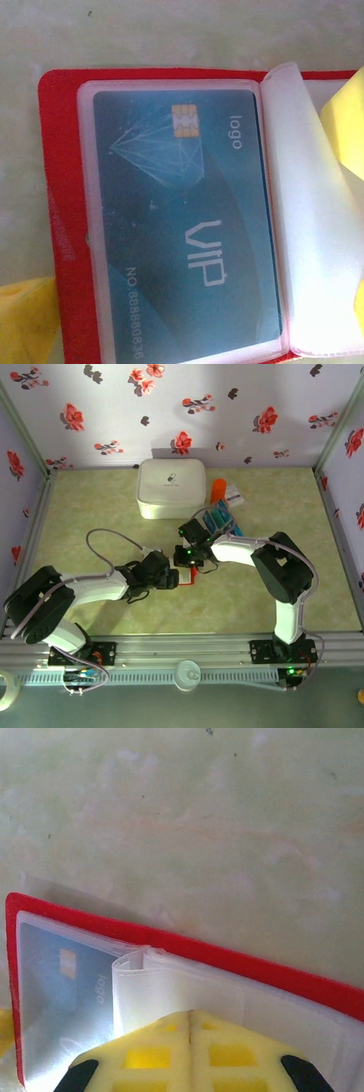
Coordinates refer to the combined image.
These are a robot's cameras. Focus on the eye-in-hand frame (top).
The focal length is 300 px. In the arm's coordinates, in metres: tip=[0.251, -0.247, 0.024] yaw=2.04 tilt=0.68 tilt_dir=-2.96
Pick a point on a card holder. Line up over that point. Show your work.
Card holder: at (58, 190)
Where the gripper would land: (209, 274)
Offset right in the picture ≈ -0.048 m
Offset up in the picture ≈ 0.025 m
Picture right, in the arm's axes = (cos(yaw), sin(yaw)) = (cos(2.04), sin(2.04)) = (-0.452, 0.892)
Picture up, in the arm's axes = (-sin(yaw), cos(yaw)) = (-0.892, -0.452)
Move = offset right × picture right + offset up × picture up = -0.048 × (-0.452, 0.892) + 0.025 × (-0.892, -0.452) = (-0.001, -0.054) m
Goal = tip + move = (0.251, -0.247) + (-0.001, -0.054) = (0.250, -0.301) m
Length of the move = √((-0.001)² + (-0.054)²) = 0.054 m
Lined up before moving (within 0.02 m)? 0.054 ≥ 0.02, so no
